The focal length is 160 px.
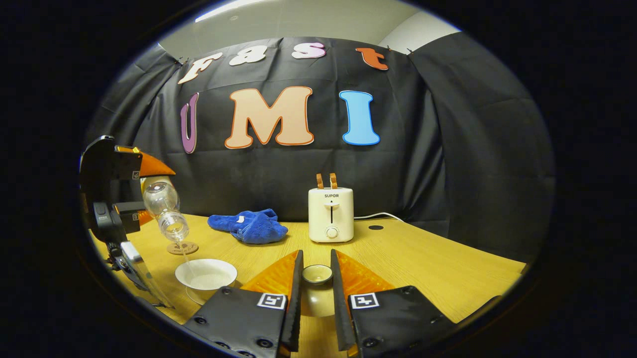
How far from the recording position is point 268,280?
0.09 meters

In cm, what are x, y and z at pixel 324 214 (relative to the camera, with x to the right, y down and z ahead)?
(1.5, 9.9, 42.7)

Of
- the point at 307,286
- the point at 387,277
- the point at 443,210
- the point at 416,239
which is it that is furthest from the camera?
the point at 443,210

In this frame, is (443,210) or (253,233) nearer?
(253,233)

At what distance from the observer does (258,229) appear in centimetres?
41.3

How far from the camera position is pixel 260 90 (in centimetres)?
61.4

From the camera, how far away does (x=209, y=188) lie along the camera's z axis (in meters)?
0.63

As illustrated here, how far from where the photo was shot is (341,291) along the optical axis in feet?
0.25

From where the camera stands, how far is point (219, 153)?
0.61 metres

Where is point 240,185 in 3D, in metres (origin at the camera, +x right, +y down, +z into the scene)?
(-0.350, 0.016, 0.653)

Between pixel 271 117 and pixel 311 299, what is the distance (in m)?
0.72

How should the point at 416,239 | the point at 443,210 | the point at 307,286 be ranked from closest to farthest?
1. the point at 307,286
2. the point at 416,239
3. the point at 443,210

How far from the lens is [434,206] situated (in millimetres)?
606

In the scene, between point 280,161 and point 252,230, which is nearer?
point 252,230

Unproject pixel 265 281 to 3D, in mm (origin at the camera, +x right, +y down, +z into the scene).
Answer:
(-36, 75, 83)

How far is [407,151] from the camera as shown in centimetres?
65.0

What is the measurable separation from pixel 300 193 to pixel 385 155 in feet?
1.38

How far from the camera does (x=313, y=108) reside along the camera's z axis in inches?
25.51

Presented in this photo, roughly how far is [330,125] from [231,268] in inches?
26.41

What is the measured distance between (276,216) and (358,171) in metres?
0.43

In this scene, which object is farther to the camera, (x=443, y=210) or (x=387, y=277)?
(x=443, y=210)

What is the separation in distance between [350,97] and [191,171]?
87.4cm

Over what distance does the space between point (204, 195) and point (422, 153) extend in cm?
105.8
